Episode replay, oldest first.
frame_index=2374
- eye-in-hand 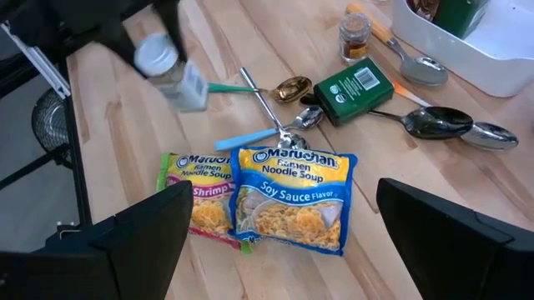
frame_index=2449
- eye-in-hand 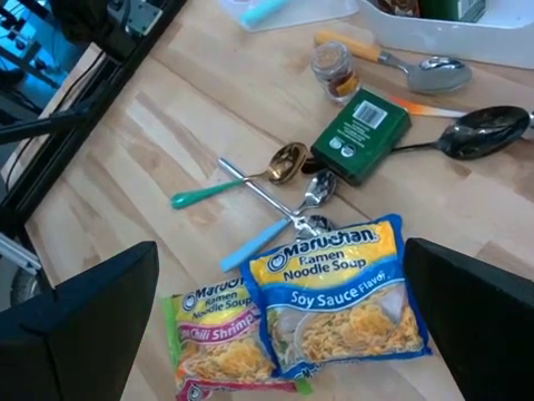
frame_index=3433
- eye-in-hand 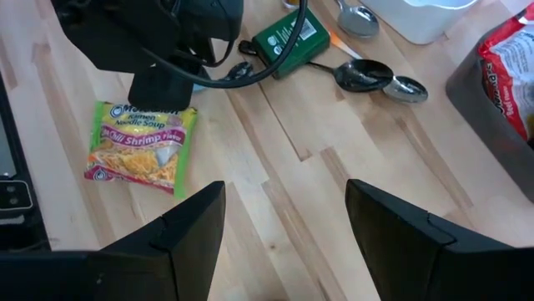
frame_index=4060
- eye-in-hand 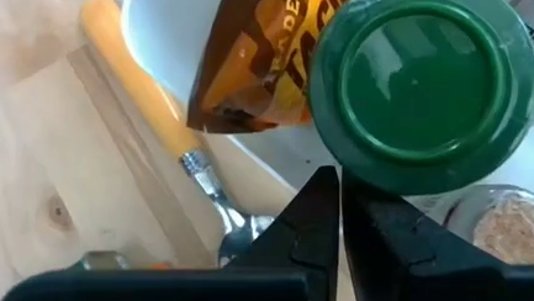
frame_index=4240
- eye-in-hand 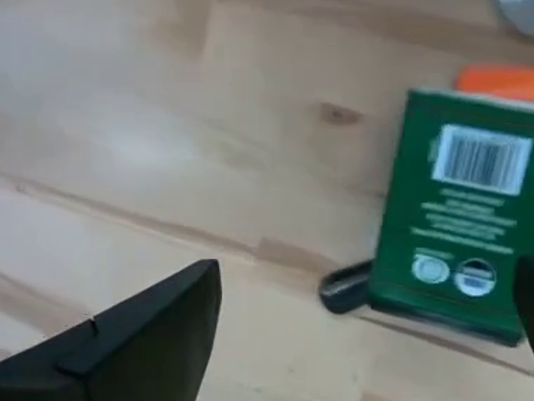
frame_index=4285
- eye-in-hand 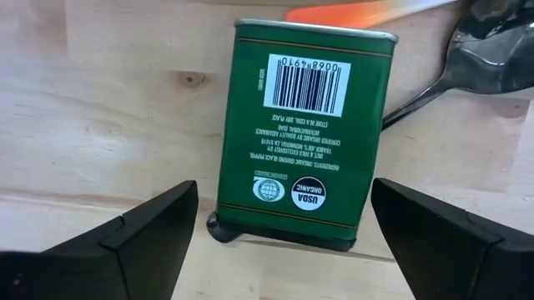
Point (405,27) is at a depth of 12.0 centimeters.
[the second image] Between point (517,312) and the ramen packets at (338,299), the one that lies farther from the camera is the ramen packets at (338,299).
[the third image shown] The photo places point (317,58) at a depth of 35.5 centimeters.
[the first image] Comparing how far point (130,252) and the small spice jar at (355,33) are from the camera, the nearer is point (130,252).
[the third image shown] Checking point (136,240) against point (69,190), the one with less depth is point (136,240).
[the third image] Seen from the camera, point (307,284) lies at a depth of 31.2 centimeters.
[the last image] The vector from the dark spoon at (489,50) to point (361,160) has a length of 6.7 centimeters.
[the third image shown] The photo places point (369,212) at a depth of 9.4 centimeters.
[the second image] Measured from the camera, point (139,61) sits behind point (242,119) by 14.2 centimeters.
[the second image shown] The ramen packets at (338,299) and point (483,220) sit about 13.9 centimeters from each other.
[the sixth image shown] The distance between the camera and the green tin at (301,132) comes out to 10.2 centimeters.
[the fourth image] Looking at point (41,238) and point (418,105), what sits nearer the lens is point (418,105).
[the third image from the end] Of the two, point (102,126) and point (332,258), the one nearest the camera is point (332,258).
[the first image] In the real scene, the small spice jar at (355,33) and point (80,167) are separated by 47.4 centimeters, point to point.
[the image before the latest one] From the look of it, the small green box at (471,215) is 14.9 centimeters from the camera.
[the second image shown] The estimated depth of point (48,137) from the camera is 62.9 centimeters.
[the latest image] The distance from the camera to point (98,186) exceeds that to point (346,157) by 5.2 centimeters.
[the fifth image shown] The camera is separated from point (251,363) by 22.3 centimeters.
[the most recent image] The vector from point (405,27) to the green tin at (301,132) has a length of 7.1 centimeters.
